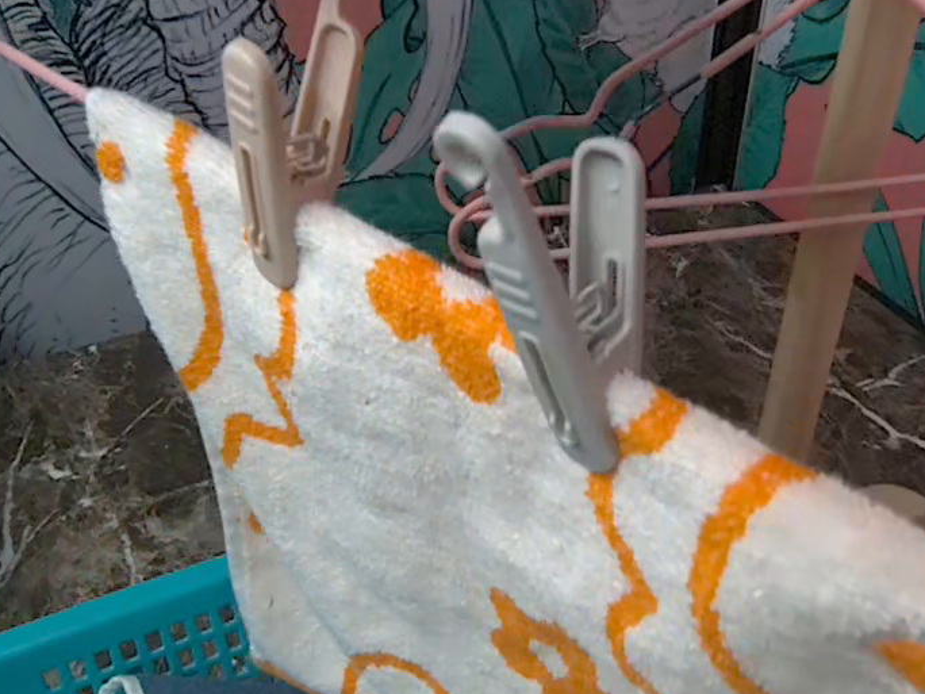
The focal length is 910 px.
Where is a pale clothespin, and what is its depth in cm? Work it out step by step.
Position in the image: (288, 154)
Edge pixels: (224, 85), (354, 110)
Size in pixels = sqrt((354 - 224)**2 + (110 - 85)**2) = 132 px
Physical size ~ 3.2 cm
Distance from the camera = focal length * physical size / size in pixels = 910 * 3.2 / 132 = 22.1 cm
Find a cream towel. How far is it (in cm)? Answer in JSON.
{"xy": [676, 633], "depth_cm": 18.3}
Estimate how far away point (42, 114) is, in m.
0.658
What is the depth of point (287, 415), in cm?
24.8
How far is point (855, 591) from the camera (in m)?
0.146
